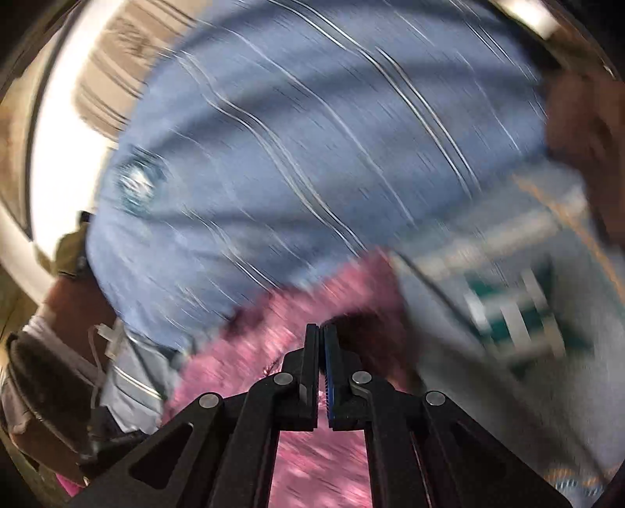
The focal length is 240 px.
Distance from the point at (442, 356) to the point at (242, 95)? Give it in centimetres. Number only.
31.9
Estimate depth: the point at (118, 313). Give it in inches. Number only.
21.8
